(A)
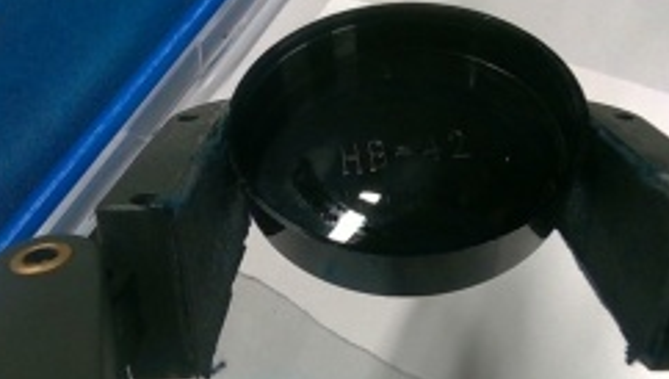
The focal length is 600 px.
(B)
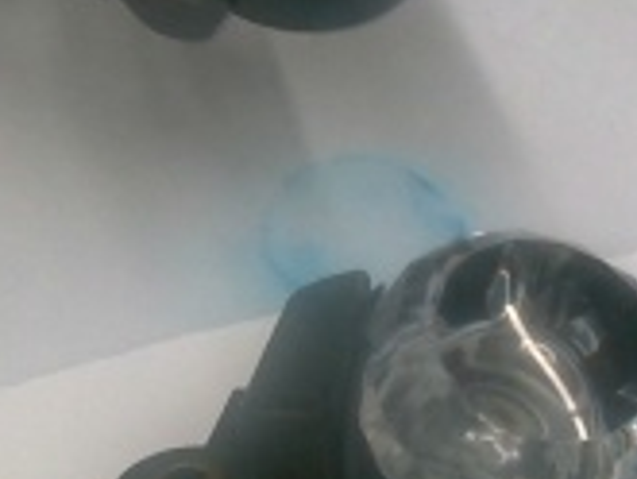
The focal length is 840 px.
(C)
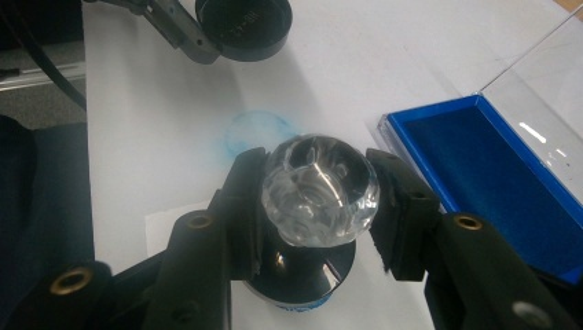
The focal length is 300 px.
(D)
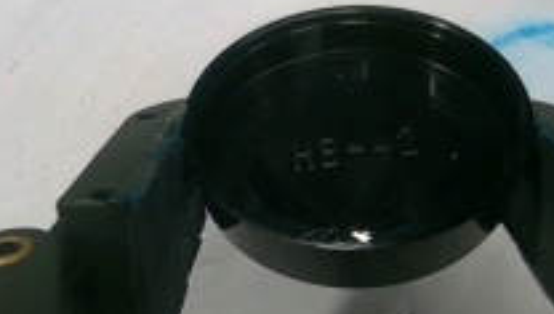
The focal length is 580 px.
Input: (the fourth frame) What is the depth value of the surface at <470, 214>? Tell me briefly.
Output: 2.9 inches, roughly.
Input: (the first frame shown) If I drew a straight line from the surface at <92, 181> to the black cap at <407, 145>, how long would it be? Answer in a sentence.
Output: It comes to 4.0 inches.
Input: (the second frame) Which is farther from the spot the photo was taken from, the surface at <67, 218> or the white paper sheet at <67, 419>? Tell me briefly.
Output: The surface at <67, 218>, by depth.
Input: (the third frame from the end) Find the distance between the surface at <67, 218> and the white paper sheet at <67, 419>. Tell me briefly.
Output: Somewhere around 2.1 inches.
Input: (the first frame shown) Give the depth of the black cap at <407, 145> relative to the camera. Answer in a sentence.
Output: I'd say 3.6 inches.
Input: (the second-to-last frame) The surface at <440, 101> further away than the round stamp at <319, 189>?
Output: yes
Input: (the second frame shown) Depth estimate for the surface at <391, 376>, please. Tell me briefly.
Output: Roughly 3.2 inches.
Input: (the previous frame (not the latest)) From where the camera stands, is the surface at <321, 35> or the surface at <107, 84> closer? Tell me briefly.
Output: Should be the surface at <107, 84>.
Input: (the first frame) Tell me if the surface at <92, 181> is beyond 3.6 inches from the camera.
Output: yes
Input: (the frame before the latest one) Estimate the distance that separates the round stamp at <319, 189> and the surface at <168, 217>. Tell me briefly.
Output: Around 4.7 inches, point to point.
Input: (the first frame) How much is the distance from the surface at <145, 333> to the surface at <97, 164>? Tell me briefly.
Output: Just about 3.8 inches.
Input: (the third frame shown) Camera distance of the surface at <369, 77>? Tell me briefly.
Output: About 9.7 inches from the camera.
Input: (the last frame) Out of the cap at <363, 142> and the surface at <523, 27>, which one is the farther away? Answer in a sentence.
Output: I'd go with the surface at <523, 27>.
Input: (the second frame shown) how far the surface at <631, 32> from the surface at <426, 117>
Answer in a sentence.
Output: They're about 2.8 inches apart.
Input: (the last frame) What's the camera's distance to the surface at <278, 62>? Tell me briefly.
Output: Roughly 3.8 inches.
